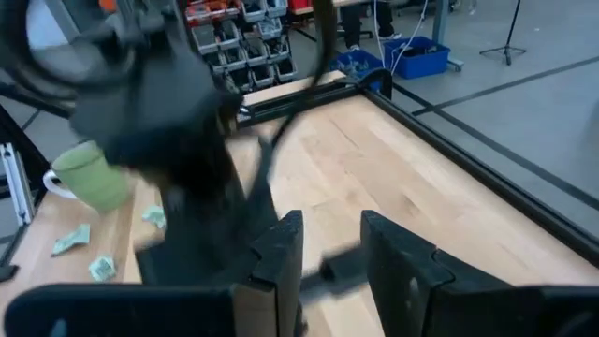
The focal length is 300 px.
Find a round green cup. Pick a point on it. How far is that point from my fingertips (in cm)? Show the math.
Where the fingertips would meet: pixel (330, 221), depth ≈ 10.9 cm
Round green cup: pixel (89, 178), depth ≈ 47.6 cm
Ahead = object depth - fingertip depth = 47.6 - 10.9 = 36.7 cm
Right of the fingertips ≈ -34.6 cm
Down from the fingertips ≈ -0.5 cm
Straight-line distance = √(ahead² + right² + down²) = √(36.7² + (-34.6)² + (-0.5)²) = 50.4 cm
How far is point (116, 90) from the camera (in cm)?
14.1
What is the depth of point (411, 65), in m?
2.543
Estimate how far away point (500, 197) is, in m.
0.431
